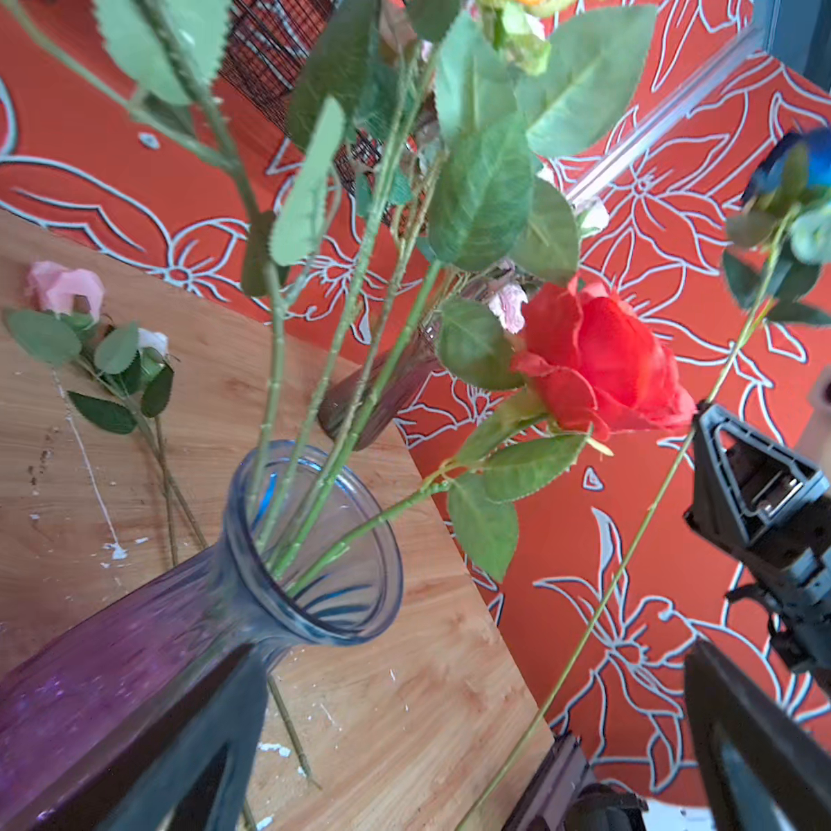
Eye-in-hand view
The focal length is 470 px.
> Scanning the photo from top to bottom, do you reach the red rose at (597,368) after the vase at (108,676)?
no
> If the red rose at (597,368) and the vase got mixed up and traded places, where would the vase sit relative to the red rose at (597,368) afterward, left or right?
right
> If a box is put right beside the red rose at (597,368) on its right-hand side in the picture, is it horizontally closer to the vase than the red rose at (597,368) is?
no
